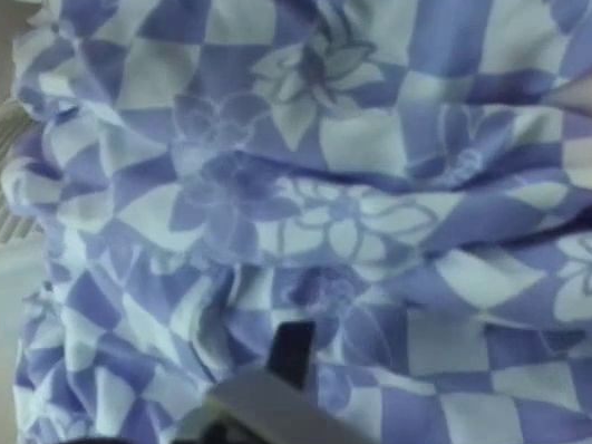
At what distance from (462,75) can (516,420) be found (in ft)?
0.195

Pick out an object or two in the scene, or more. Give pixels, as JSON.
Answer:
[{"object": "purple-and-white checkered cloth", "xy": [447, 164]}]

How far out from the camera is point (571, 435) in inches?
5.32

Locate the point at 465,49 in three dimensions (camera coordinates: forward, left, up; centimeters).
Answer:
(13.5, -2.8, 2.9)

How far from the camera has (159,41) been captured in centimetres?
14.8

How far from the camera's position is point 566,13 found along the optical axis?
0.133 m

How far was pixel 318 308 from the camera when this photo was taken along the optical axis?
0.469 feet

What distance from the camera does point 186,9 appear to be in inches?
5.80

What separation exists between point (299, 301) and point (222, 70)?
0.141 feet

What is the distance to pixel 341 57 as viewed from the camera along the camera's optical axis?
0.145 meters

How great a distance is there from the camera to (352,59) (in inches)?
5.70

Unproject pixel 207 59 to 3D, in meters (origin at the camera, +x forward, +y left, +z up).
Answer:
(0.148, 0.015, 0.029)

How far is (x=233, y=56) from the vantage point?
0.147 m
